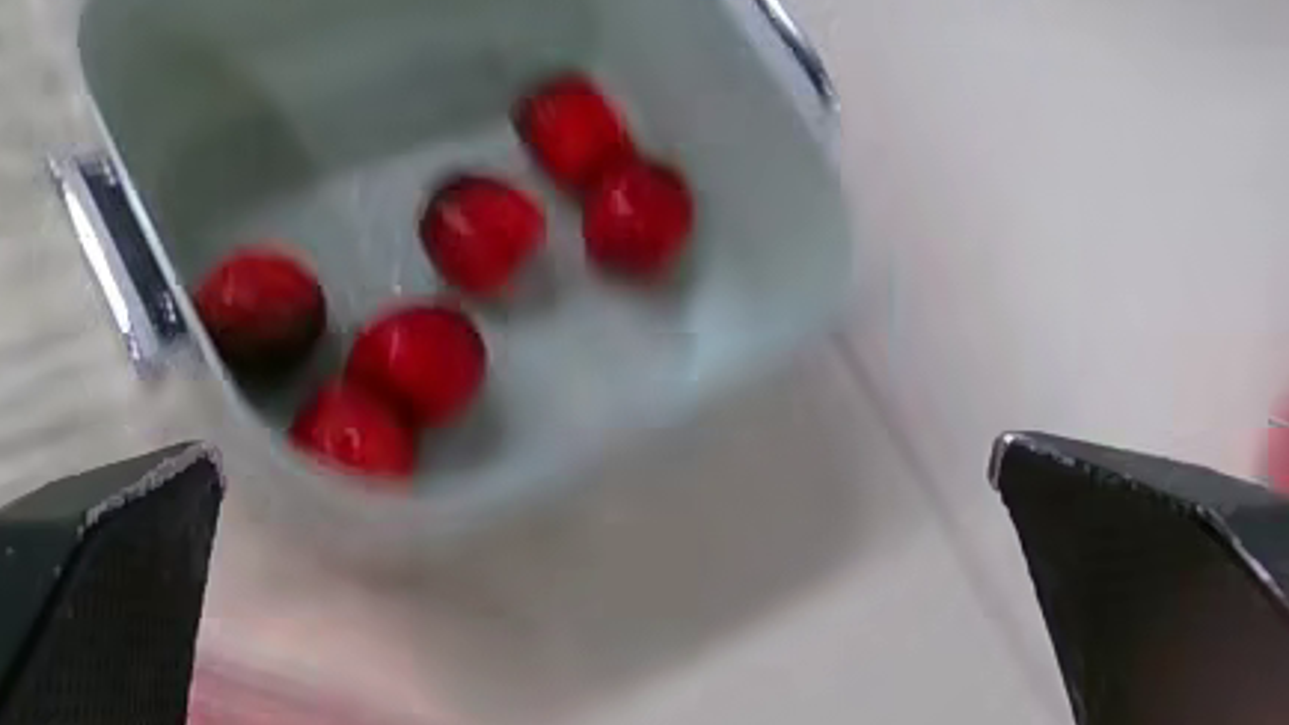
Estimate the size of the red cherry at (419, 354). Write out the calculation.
Physical size ≈ 2.8 cm
Endpoints: (372, 322), (475, 392)
Size in pixels = √((475 − 372)² + (392 − 322)²) = 125 px
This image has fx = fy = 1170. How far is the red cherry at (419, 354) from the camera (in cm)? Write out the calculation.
Distance = focal length × physical size / size in pixels = 1170 × 2.8 / 125 = 26.2 cm
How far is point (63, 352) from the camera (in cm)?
25.9
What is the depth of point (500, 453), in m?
0.271
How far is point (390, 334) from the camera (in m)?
0.260
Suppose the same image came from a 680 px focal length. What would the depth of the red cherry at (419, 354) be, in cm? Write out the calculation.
Distance = focal length × physical size / size in pixels = 680 × 2.8 / 125 = 15.2 cm
